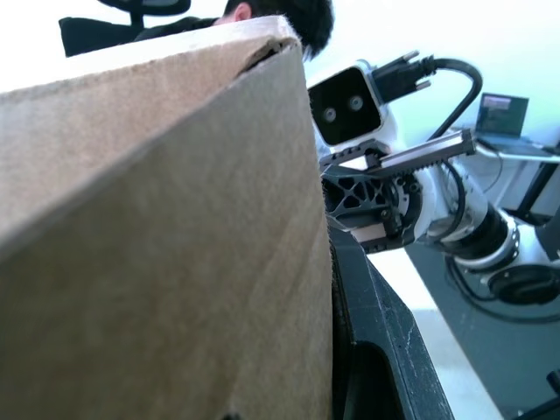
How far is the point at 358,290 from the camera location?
0.215 ft

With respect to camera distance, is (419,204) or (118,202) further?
(419,204)

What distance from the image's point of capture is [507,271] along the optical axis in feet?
1.035

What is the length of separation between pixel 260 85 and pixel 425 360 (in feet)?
0.176

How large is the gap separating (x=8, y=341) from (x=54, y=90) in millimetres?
47

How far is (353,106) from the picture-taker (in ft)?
0.621

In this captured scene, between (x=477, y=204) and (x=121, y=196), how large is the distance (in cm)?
29.6

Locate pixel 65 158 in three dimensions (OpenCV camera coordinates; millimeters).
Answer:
(-37, -8, 58)

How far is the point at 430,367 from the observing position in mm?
58

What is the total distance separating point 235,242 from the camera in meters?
0.053

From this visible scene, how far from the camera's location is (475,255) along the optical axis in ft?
1.015

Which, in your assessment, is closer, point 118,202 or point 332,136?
point 118,202

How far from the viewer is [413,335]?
0.202 feet

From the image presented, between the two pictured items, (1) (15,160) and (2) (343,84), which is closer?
(1) (15,160)

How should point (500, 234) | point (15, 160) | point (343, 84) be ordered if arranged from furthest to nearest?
point (500, 234) > point (343, 84) > point (15, 160)

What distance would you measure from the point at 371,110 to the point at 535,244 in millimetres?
234

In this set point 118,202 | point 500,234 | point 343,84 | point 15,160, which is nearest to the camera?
point 118,202

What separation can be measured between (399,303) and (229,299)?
1.33 inches

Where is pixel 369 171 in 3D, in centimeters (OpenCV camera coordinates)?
(4.8, -2.0, 18.6)

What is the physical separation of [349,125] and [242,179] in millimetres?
152

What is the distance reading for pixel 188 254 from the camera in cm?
4.7

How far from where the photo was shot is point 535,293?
12.53 inches

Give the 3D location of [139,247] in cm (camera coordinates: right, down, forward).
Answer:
(-1.7, 0.5, 4.2)
